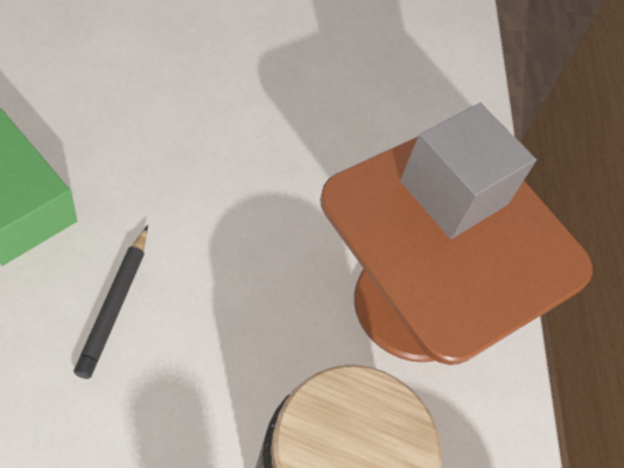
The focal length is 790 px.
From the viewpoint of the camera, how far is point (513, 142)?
15.77 inches

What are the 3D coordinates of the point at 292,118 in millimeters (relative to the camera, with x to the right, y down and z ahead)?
(-14, -84, 566)

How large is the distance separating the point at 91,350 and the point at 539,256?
0.253 m

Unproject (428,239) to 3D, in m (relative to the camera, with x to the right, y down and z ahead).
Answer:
(0.062, 0.003, 0.415)

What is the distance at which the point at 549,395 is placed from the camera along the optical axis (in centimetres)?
48.4

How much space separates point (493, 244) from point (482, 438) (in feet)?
0.400

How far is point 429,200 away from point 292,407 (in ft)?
0.435

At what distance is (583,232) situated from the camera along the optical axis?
121.0 cm

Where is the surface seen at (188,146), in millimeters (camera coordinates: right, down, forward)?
(-85, -60, 541)

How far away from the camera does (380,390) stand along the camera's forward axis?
1.215 ft

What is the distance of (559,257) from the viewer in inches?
16.58

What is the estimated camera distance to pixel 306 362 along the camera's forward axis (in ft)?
1.552

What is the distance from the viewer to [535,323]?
0.508 meters

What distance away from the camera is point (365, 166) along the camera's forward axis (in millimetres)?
434

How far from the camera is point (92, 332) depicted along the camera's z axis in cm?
45.4
